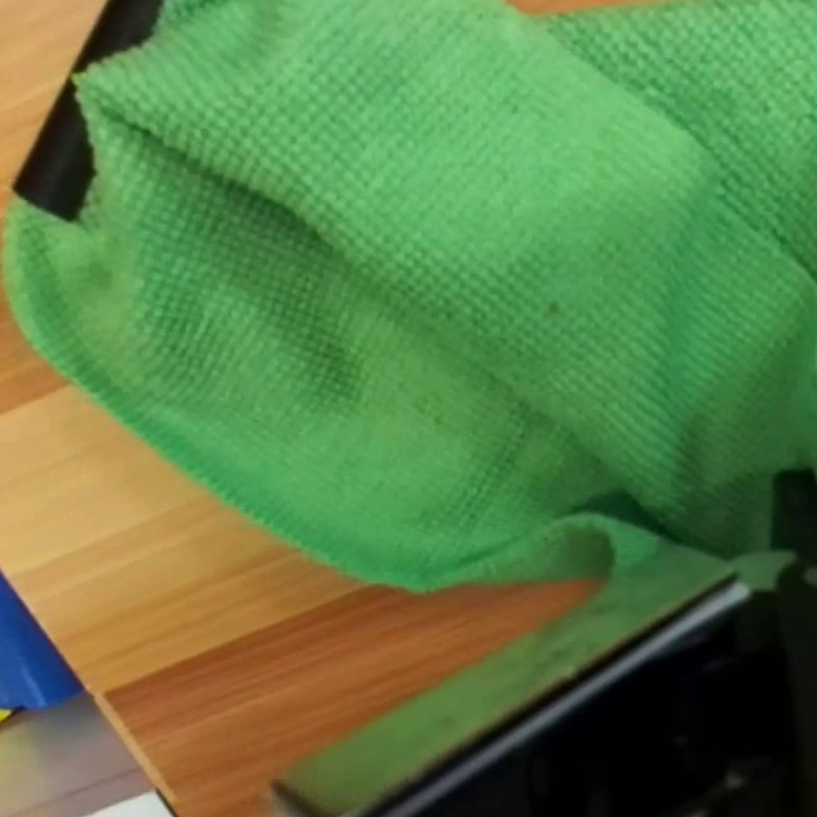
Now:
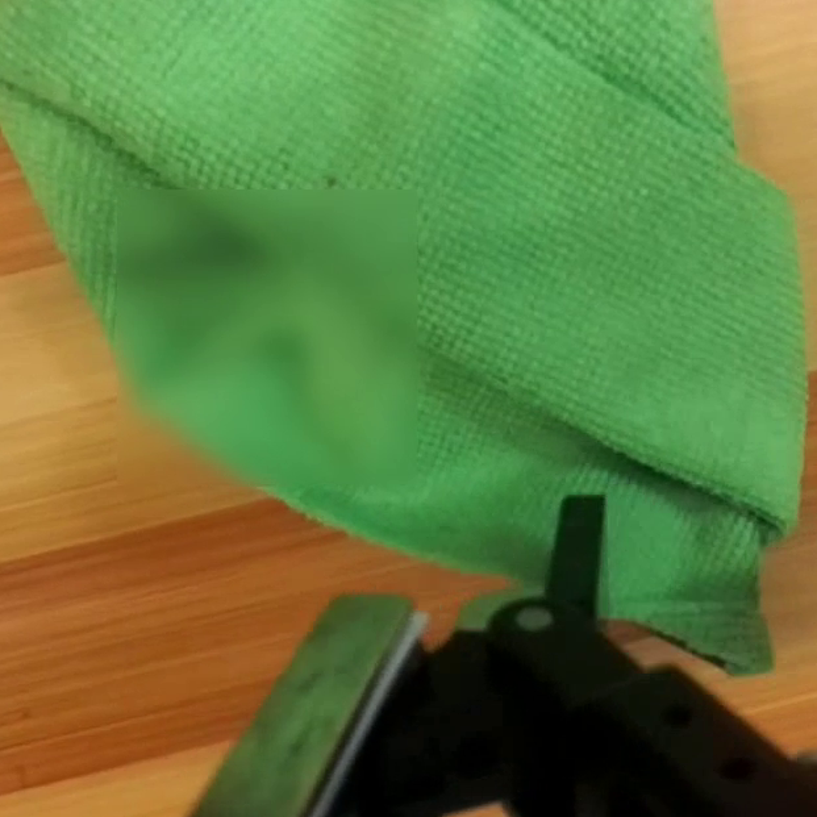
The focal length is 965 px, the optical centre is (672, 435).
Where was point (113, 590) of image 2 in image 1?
[410, 634]
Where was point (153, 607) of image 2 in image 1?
[452, 647]
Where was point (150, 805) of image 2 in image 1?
out of view
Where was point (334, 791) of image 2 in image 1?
on the gripper
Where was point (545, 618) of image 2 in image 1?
on the gripper
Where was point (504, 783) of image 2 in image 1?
on the gripper
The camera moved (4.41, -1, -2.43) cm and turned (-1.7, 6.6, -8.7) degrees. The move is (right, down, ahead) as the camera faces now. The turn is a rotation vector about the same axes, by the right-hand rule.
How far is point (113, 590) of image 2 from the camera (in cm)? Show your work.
Match in image 1: (410, 634)
Lens distortion: small
With the camera's turn undone = (410, 634) rotated by (1.7, -6.6, 8.7) degrees = (262, 560)
Disparity in x = 262 - 113 = 149 px
Pixels from centre = 262 - 672 = -410 px
Depth = (focal length * move right - pixels from centre * move ahead) / disparity = (965 * 4.41 - (-410) * (-2.43)) / 149 = (4255.65 - 996.3) / 149 = 3259.35 / 149 = 21.9 cm
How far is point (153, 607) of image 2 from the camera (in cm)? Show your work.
Match in image 1: (452, 647)
Lens distortion: small
With the camera's turn undone = (452, 647) rotated by (1.7, -6.6, 8.7) degrees = (305, 579)
Disparity in x = 305 - 153 = 152 px
Pixels from centre = 305 - 672 = -367 px
Depth = (focal length * move right - pixels from centre * move ahead) / disparity = (965 * 4.41 - (-367) * (-2.43)) / 152 = (4255.65 - 891.81) / 152 = 3363.84 / 152 = 22.1 cm
